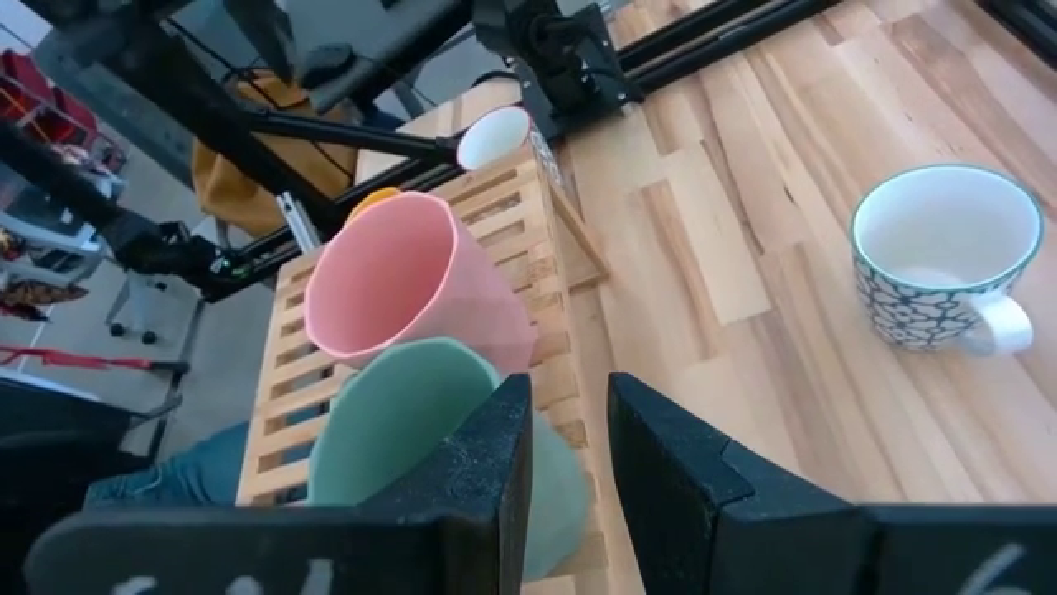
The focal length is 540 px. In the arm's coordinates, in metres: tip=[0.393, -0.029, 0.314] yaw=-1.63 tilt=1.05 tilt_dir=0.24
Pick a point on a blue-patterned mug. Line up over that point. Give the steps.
Blue-patterned mug: at (948, 220)
Spot straight below the gripper: (770, 585)
Error right in the image ≈ 0.157 m
Error up in the image ≈ 0.178 m
Image right, in the arm's axes = (cos(yaw), sin(yaw)) = (cos(-1.63), sin(-1.63)) = (-0.059, -0.998)
Image up, in the arm's axes = (-sin(yaw), cos(yaw)) = (0.998, -0.059)
Move = error right · image right + error up · image up = 0.157 · (-0.059, -0.998) + 0.178 · (0.998, -0.059) = (0.168, -0.167) m
Target = tip + move = (0.393, -0.029) + (0.168, -0.167) = (0.561, -0.196) m
Distance to move = √(0.168² + (-0.167)²) = 0.237 m
Lined up before moving (within 0.02 m)? 0.237 ≥ 0.02, so no
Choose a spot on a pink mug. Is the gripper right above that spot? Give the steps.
Pink mug: at (408, 283)
Spot straight below the gripper: (770, 585)
Error right in the image ≈ -0.126 m
Error up in the image ≈ 0.125 m
Image right, in the arm's axes = (cos(yaw), sin(yaw)) = (cos(-1.63), sin(-1.63)) = (-0.059, -0.998)
Image up, in the arm's axes = (-sin(yaw), cos(yaw)) = (0.998, -0.059)
Move = error right · image right + error up · image up = -0.126 · (-0.059, -0.998) + 0.125 · (0.998, -0.059) = (0.132, 0.118) m
Target = tip + move = (0.393, -0.029) + (0.132, 0.118) = (0.525, 0.089) m
Distance to move = √(0.132² + 0.118²) = 0.177 m
Lined up (within 0.02 m)? 0.177 ≥ 0.02, so no
